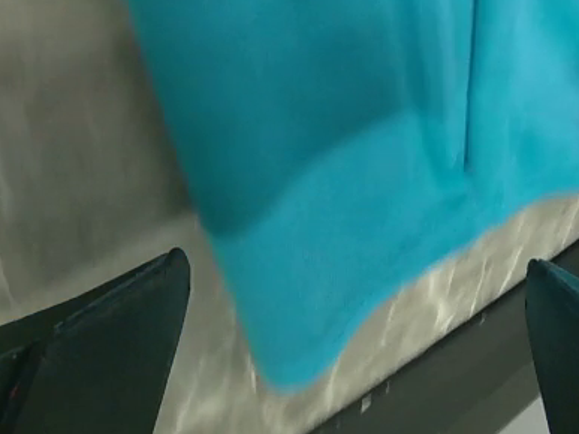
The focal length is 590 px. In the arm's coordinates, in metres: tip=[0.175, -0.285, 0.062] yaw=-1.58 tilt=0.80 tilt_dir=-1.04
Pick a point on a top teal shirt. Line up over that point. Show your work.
Top teal shirt: pixel (385, 24)
Where the gripper would land: (268, 207)
Offset right in the picture ≈ 0.049 m
Offset up in the picture ≈ 0.047 m
Picture right, in the arm's axes = (cos(yaw), sin(yaw)) = (cos(-1.58), sin(-1.58)) = (-0.009, -1.000)
Picture up, in the arm's axes = (-sin(yaw), cos(yaw)) = (1.000, -0.009)
Move = offset right * picture right + offset up * picture up = 0.049 * (-0.009, -1.000) + 0.047 * (1.000, -0.009) = (0.047, -0.049) m
Goal = tip + move = (0.175, -0.285) + (0.047, -0.049) = (0.222, -0.334) m
Distance to move = sqrt(0.047^2 + (-0.049)^2) = 0.068 m
Lined up to begin with (within 0.02 m)? 0.068 >= 0.02, so no
